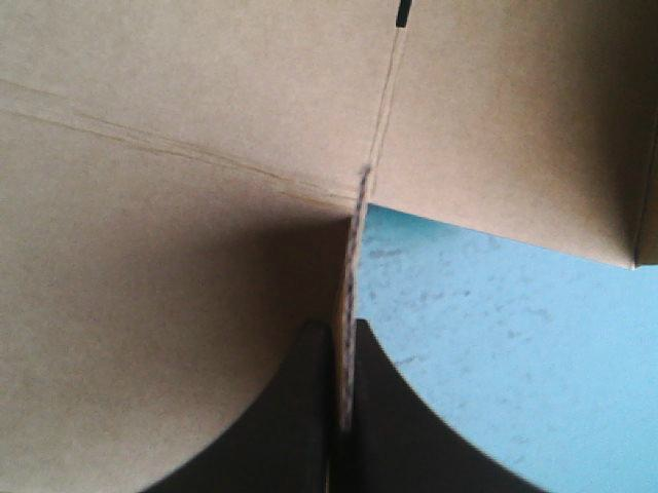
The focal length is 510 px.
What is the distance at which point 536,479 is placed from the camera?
0.838 ft

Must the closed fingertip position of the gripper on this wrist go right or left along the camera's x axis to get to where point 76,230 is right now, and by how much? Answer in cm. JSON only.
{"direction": "left", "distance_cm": 7.9}

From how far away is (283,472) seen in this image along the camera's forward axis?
2.48 inches

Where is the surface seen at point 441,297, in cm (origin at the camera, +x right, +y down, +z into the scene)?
(5.0, 3.3, 22.6)

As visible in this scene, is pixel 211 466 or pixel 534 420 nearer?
pixel 211 466

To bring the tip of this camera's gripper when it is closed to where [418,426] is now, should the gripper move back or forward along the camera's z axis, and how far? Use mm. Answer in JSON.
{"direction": "back", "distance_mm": 47}

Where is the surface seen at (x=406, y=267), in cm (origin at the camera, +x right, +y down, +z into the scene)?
(3.4, 1.9, 21.8)

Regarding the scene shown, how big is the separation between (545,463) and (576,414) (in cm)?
3.0

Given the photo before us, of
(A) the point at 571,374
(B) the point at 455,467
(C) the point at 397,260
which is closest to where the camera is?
(B) the point at 455,467

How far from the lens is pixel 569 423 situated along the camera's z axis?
26.3cm

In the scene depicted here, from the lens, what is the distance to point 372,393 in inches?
3.37

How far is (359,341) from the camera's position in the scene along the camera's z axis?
105 millimetres

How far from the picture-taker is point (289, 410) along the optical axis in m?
0.081

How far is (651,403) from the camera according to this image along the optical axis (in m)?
0.288

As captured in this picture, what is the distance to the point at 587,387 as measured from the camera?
26.7 cm

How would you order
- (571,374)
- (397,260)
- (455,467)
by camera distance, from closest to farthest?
(455,467)
(397,260)
(571,374)

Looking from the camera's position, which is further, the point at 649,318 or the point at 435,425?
the point at 649,318

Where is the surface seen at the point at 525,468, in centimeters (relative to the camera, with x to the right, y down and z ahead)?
(9.7, 12.1, 25.2)

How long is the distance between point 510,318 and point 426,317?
0.048 meters

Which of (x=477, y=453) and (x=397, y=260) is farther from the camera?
(x=397, y=260)

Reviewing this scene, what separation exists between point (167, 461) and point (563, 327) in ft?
0.638

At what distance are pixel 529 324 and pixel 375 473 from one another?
20.8 centimetres

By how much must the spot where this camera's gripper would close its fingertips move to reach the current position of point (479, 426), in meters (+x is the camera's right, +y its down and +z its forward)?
(0.069, 0.063, 0.117)

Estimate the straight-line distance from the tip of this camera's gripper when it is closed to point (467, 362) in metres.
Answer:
0.132

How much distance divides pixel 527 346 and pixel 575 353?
0.107ft

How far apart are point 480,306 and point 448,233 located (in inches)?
1.54

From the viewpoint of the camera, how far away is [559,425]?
0.853 feet
